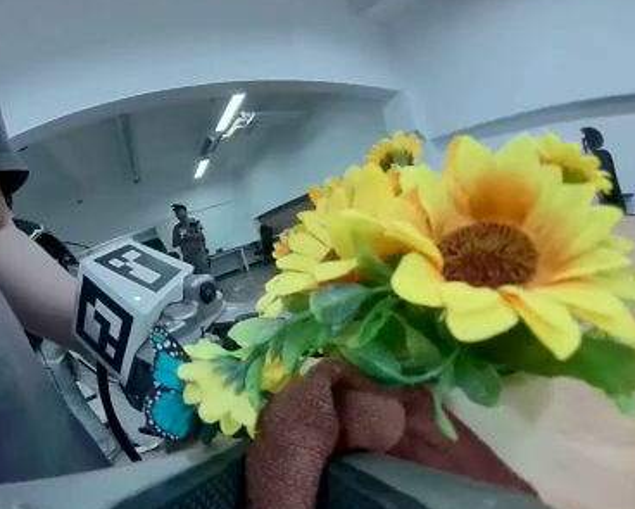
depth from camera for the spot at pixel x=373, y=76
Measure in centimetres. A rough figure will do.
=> 278
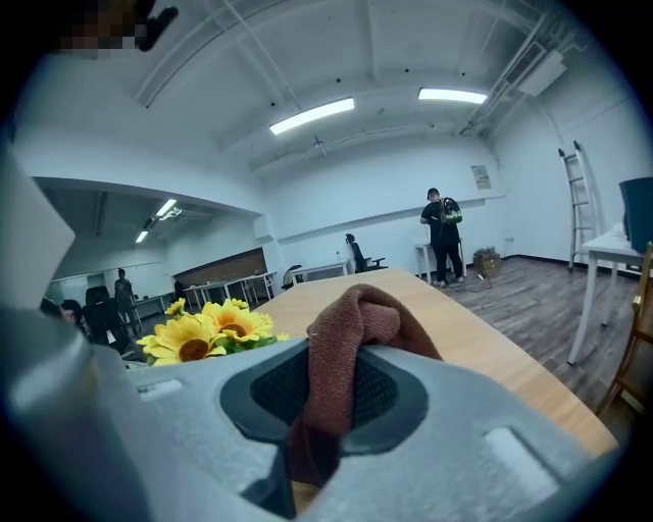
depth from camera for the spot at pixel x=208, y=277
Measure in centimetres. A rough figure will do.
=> 427
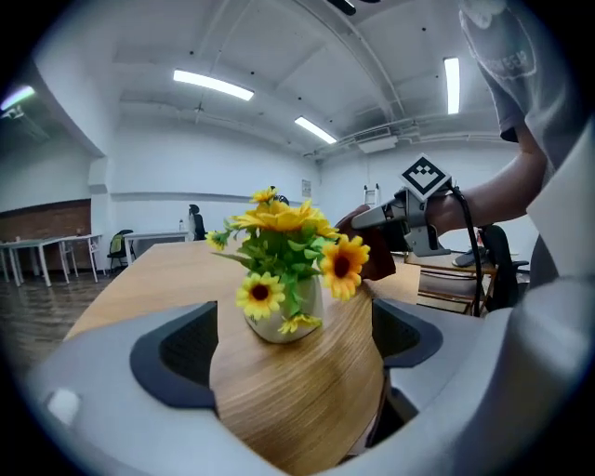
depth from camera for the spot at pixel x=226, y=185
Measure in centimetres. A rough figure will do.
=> 292
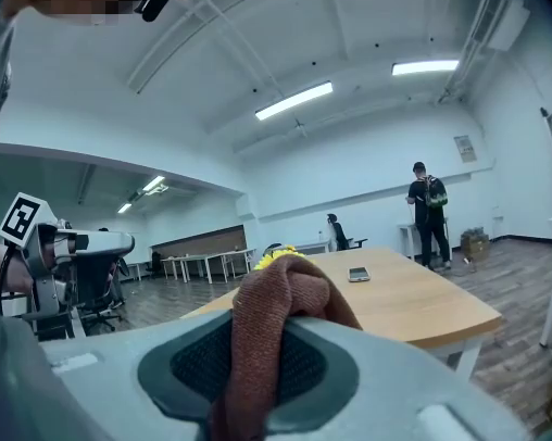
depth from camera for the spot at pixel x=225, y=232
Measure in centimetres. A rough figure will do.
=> 447
